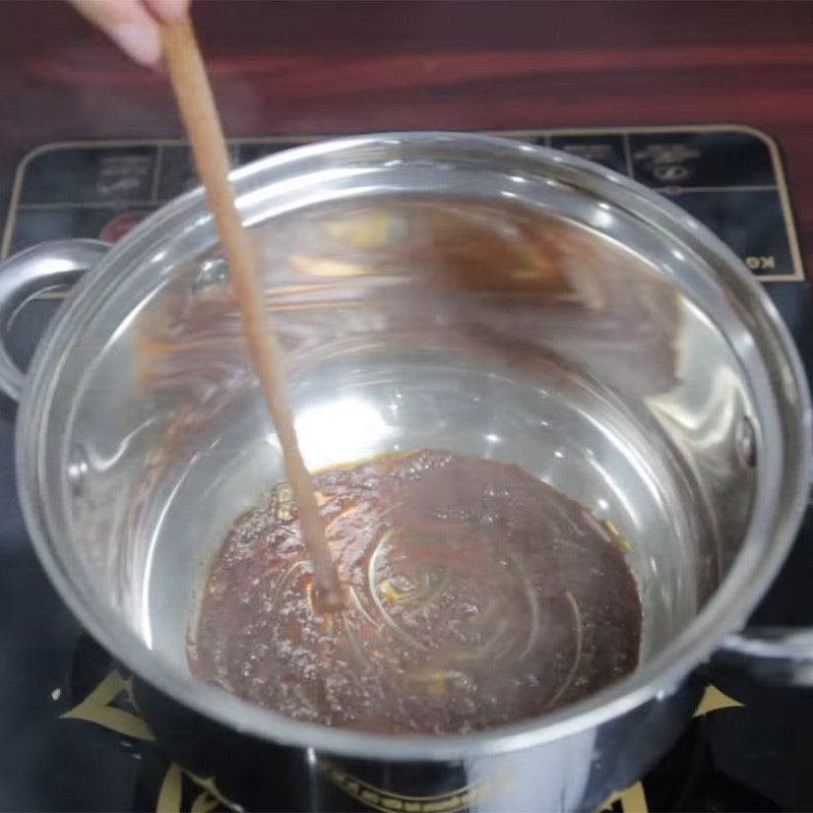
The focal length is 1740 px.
the wooden stirring stick range from camera (cm):
53
the point at (631, 601) observed depth (cm):
58
depth to the point at (785, 26) (cm):
71
the point at (267, 98) vs the point at (118, 16) depth delta (cm):
20
